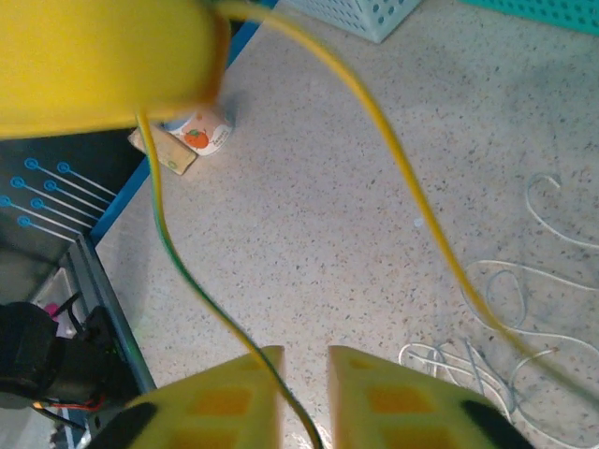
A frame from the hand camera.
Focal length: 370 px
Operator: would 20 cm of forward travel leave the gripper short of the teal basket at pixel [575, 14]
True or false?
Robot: true
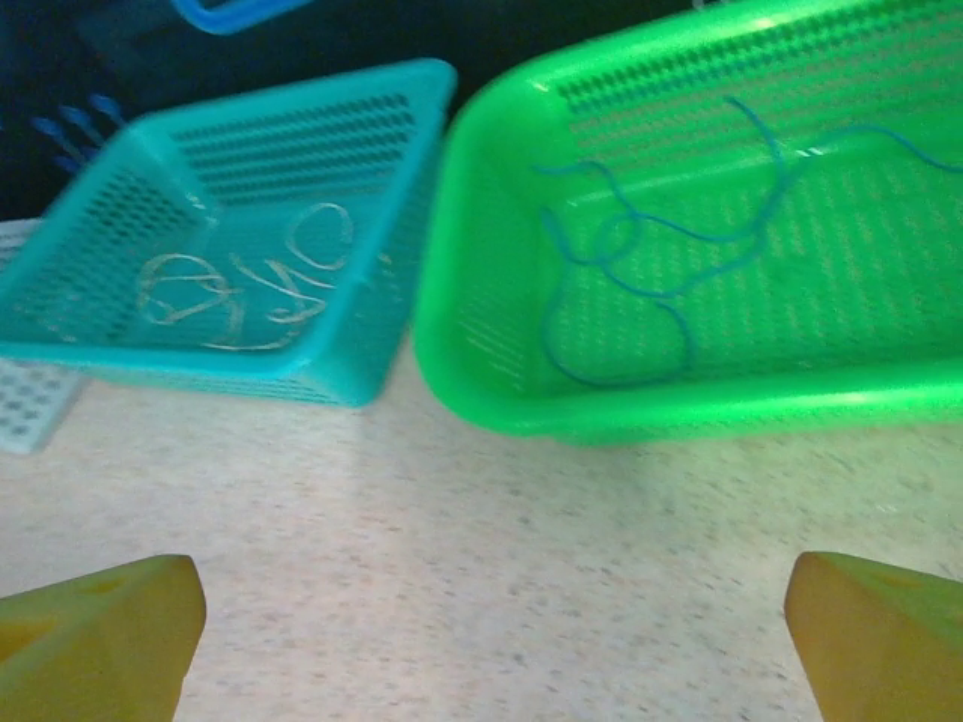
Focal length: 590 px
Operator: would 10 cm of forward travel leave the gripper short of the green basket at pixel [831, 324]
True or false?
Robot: true
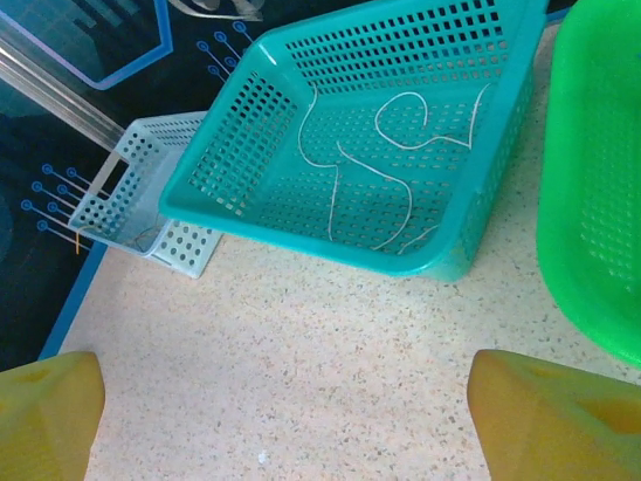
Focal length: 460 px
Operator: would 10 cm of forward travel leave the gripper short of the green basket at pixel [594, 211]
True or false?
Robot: true
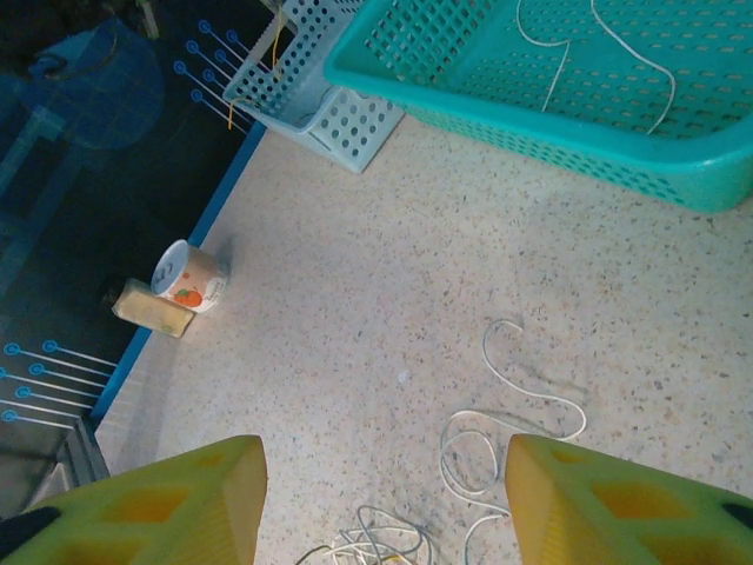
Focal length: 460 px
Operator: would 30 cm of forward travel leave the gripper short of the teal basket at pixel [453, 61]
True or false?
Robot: true
